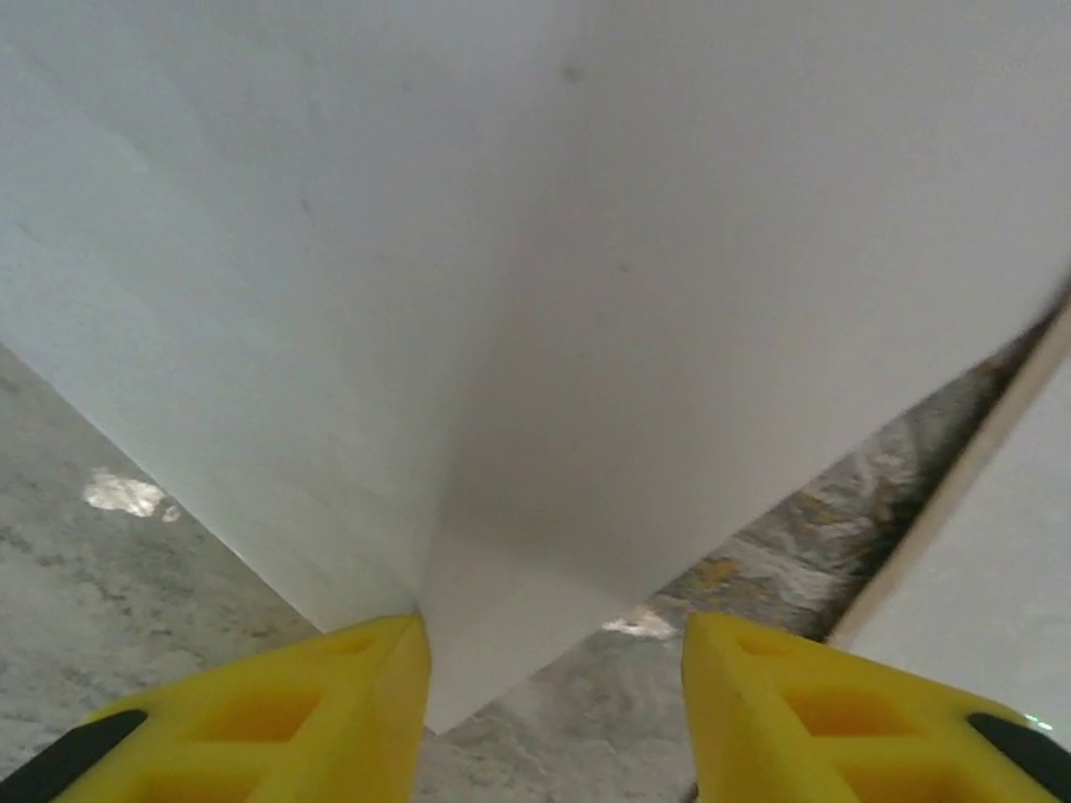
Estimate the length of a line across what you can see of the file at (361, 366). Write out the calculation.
Actual size ≈ 12.2 cm
Edges: (29, 366), (971, 366)
Size in the image = 971 - 29 = 942 px
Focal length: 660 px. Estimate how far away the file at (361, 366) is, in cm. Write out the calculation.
Depth = focal length * actual size / size in the image = 660 * 12.2 / 942 = 8.5 cm
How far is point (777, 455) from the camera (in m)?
0.095
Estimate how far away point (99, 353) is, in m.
0.070
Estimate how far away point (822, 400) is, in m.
0.094
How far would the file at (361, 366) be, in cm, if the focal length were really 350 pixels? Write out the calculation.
Depth = focal length * actual size / size in the image = 350 * 12.2 / 942 = 4.5 cm
